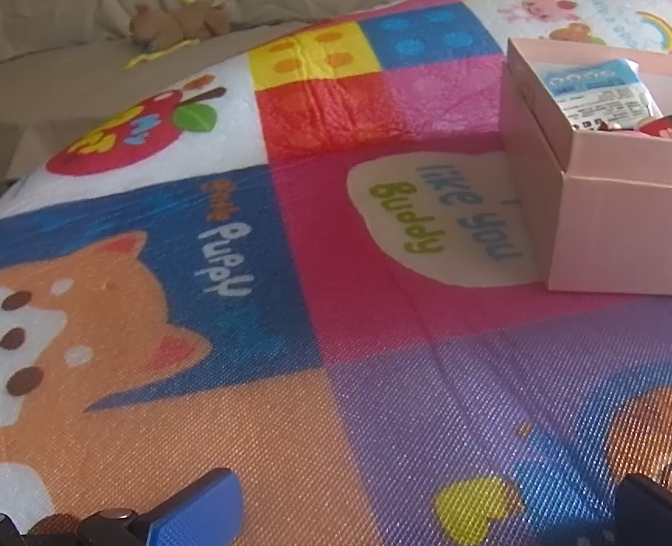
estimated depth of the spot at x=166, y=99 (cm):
44
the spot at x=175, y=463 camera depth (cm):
17
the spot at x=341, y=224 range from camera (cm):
28
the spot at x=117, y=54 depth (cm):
129
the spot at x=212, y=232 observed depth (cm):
29
